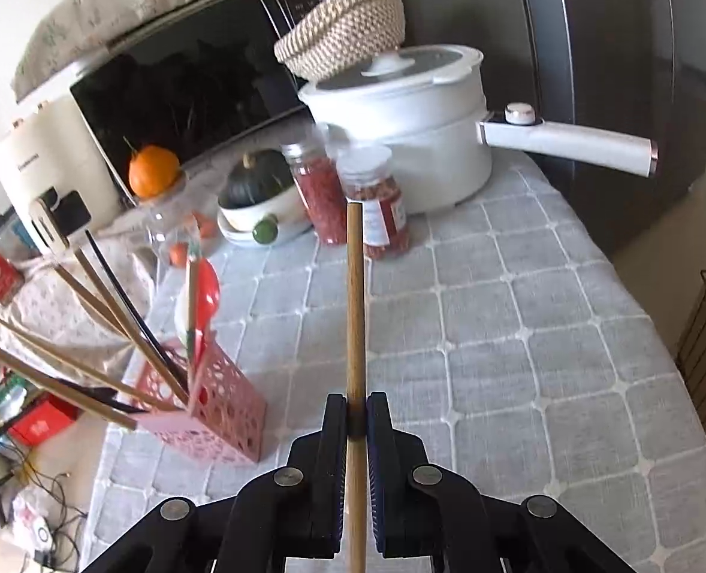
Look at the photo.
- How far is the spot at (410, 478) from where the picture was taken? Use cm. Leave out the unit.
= 6.9
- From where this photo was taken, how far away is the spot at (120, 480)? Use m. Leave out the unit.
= 0.297
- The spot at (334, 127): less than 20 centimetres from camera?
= nope
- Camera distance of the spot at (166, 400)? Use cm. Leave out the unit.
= 27.8
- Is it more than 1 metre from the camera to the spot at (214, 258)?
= nope
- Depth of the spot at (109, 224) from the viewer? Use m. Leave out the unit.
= 0.588
